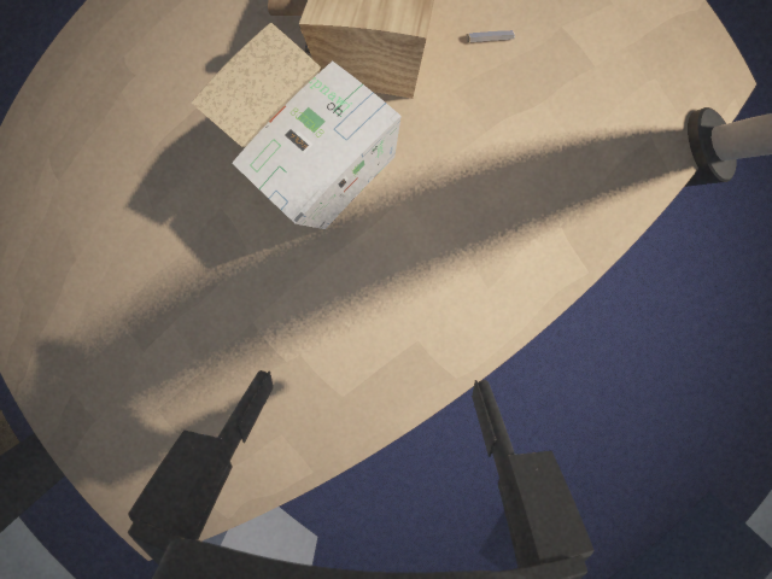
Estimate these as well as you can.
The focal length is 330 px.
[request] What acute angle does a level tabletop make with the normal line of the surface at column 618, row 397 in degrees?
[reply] About 90°.
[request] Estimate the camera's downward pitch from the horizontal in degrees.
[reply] About 82°.
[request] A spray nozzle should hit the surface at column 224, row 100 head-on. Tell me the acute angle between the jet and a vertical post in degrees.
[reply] About 23°.
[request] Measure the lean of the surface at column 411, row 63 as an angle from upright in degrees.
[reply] About 0°.
